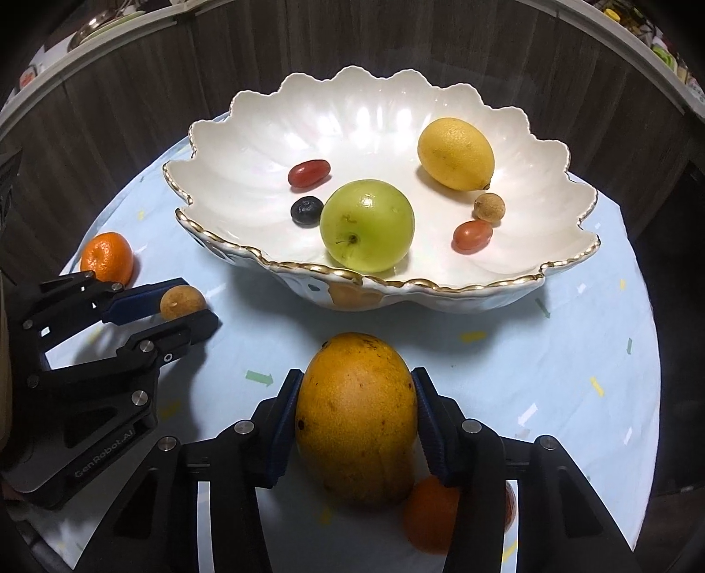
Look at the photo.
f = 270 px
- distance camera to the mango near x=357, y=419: 8.7 centimetres
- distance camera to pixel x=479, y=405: 11.9 centimetres
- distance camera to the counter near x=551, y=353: 13.0 centimetres
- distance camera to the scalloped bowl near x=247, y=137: 18.2 centimetres
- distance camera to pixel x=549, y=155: 15.0 centimetres
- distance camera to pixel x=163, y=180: 20.7 centimetres
